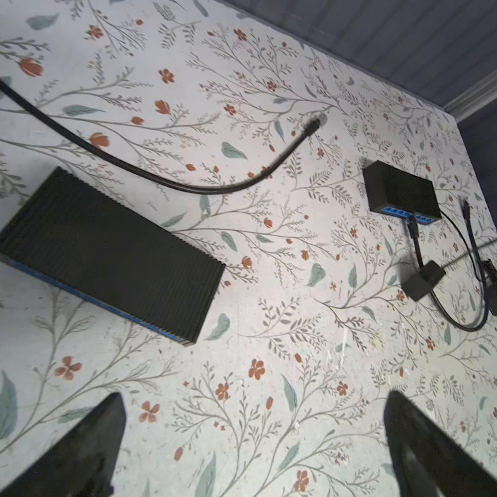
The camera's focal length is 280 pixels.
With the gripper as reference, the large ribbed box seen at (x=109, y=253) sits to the left.
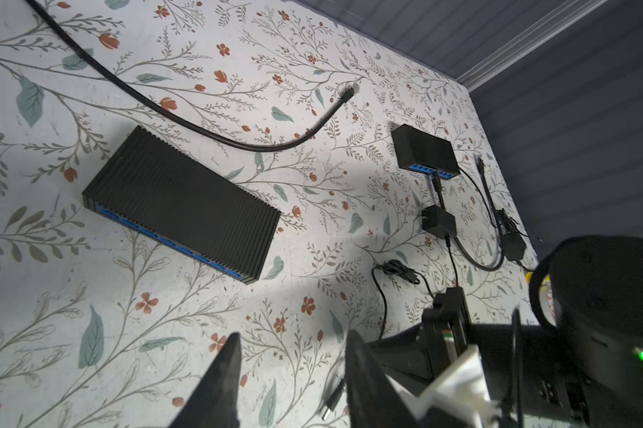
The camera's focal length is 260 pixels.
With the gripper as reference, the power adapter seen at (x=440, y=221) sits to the right.
